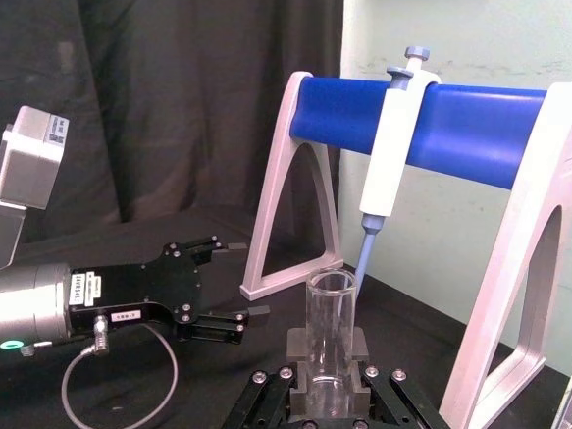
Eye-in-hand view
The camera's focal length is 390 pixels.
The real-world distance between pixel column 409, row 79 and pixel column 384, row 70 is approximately 538 mm.
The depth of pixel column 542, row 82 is 581 mm.
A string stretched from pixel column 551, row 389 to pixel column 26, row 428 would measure 479 mm.
